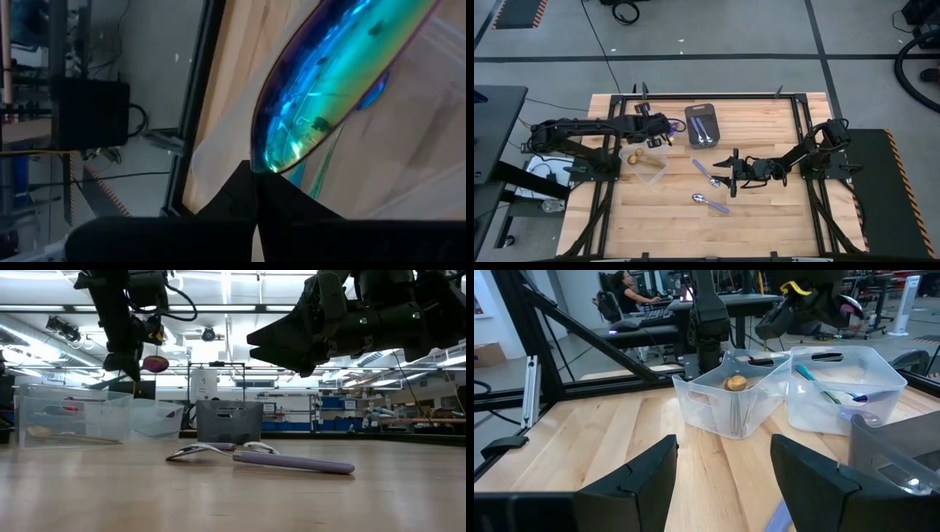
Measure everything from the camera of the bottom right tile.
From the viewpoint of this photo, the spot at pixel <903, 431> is 262 millimeters away.
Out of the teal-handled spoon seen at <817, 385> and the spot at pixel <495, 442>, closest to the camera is the teal-handled spoon seen at <817, 385>.
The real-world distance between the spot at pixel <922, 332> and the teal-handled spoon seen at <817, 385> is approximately 4596 millimeters.
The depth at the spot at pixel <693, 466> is 303 millimeters.
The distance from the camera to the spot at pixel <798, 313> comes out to 318 millimeters.
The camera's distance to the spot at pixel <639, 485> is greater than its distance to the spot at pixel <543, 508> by 26 millimeters.
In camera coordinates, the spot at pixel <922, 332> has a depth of 3520 millimeters.
